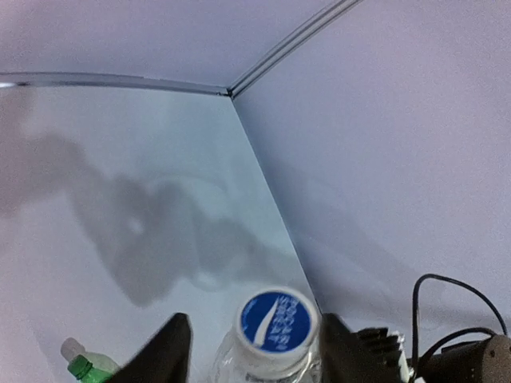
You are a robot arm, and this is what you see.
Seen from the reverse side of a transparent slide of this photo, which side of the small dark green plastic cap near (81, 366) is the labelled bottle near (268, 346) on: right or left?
Left
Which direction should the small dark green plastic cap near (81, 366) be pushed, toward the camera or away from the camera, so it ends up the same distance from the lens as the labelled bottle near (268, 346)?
Toward the camera
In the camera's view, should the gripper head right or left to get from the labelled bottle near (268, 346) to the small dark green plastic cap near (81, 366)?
Left
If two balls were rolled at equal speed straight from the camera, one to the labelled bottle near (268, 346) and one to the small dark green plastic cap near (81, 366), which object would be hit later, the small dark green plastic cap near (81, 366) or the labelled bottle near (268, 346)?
The small dark green plastic cap
